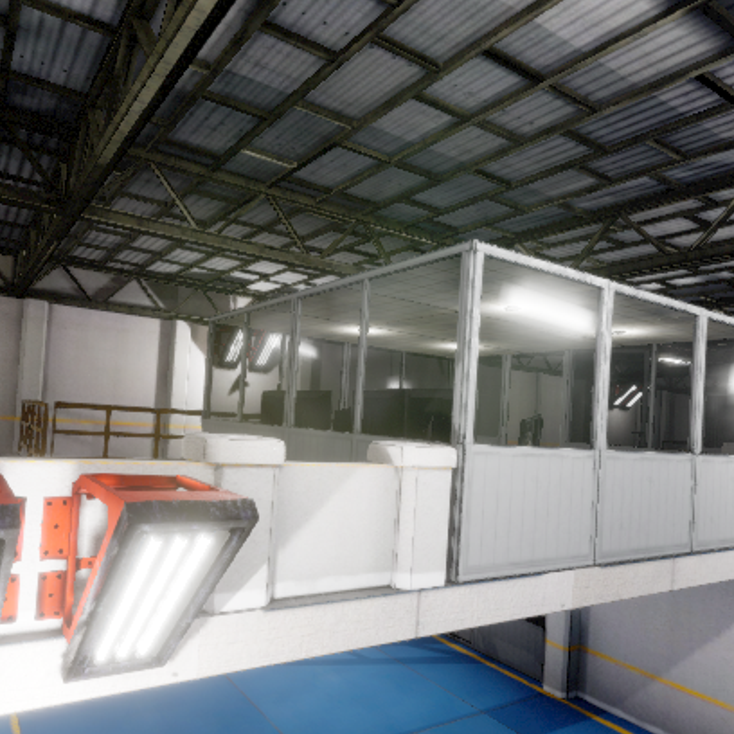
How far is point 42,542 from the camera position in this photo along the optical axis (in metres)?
3.06

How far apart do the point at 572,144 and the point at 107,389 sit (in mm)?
12044

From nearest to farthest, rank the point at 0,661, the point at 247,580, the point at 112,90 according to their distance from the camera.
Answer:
the point at 0,661
the point at 247,580
the point at 112,90

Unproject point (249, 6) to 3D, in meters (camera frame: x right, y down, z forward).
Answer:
(-1.08, -3.21, 5.25)

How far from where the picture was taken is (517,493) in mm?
5557

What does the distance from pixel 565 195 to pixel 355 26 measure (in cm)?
497

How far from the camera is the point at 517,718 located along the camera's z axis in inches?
442

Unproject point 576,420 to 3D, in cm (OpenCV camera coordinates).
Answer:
(913, 247, 2708)

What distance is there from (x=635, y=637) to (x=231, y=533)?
11.8m

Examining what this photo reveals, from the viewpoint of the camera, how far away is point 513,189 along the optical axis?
9.08m

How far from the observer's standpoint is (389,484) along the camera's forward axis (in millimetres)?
4747

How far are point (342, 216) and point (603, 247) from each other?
530 cm

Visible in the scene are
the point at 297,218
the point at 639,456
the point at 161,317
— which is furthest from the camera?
the point at 161,317

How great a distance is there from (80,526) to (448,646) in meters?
13.4

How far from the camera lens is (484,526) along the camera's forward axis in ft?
17.3

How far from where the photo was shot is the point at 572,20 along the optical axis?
18.2 feet

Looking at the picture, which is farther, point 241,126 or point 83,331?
point 83,331

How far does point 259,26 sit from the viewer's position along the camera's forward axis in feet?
17.7

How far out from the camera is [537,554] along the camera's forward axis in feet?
18.7

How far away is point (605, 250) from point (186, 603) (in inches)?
440

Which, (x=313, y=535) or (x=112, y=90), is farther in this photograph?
(x=112, y=90)

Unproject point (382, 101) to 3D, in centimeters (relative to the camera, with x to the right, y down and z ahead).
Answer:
(12, -299, 682)
